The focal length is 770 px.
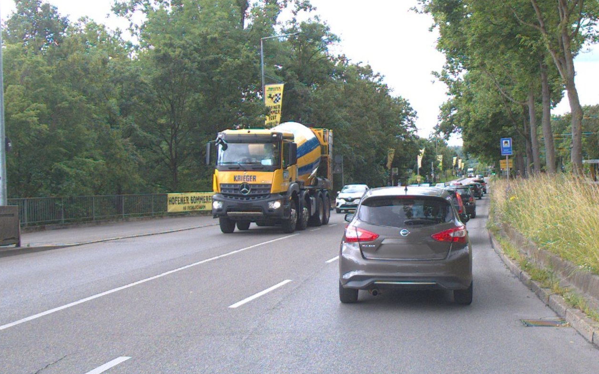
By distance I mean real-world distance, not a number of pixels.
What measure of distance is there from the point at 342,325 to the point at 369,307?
130 cm

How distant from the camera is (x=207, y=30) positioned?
50466 mm

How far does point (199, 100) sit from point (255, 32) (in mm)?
11425

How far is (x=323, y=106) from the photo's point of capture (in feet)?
194

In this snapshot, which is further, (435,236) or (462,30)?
(462,30)

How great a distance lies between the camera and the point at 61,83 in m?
39.3

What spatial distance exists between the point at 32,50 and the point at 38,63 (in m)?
0.57

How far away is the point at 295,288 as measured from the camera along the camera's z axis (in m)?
11.8

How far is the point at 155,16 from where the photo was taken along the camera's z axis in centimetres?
5210

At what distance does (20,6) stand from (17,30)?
3.43 feet

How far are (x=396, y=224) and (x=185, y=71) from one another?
120 ft

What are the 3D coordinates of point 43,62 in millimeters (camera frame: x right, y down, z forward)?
(-10473, -4876, 32461)

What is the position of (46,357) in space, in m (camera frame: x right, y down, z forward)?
(-2.25, 1.45, 7.08)

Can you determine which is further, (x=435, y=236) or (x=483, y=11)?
(x=483, y=11)

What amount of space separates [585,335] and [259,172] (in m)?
17.4

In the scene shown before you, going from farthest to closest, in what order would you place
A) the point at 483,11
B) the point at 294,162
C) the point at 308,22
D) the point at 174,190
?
1. the point at 308,22
2. the point at 174,190
3. the point at 294,162
4. the point at 483,11

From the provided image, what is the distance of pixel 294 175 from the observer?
82.9 ft

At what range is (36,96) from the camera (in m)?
31.7

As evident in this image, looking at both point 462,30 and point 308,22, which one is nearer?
point 462,30

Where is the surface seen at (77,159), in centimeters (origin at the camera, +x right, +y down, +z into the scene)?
(-895, -105, 3187)

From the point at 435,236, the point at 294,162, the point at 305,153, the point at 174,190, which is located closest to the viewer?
the point at 435,236

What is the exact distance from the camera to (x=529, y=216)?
1594 centimetres

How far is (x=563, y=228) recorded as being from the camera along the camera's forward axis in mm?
13090
